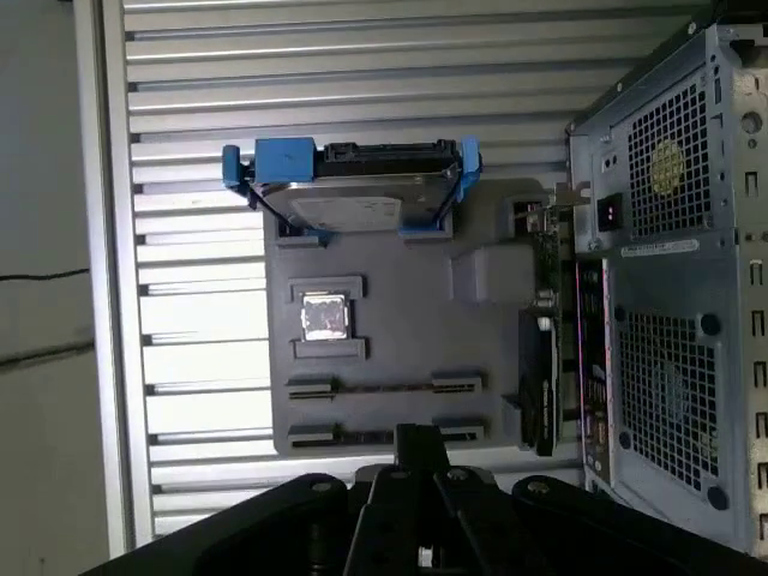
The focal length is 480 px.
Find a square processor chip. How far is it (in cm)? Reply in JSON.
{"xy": [324, 316], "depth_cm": 35.1}
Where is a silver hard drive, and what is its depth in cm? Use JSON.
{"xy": [355, 191], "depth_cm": 23.1}
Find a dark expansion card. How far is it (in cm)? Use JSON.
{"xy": [544, 349], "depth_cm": 29.2}
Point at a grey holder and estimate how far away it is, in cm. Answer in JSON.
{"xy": [396, 318], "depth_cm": 36.3}
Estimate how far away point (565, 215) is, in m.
0.372
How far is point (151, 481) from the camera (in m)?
0.370
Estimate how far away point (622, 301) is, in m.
0.298
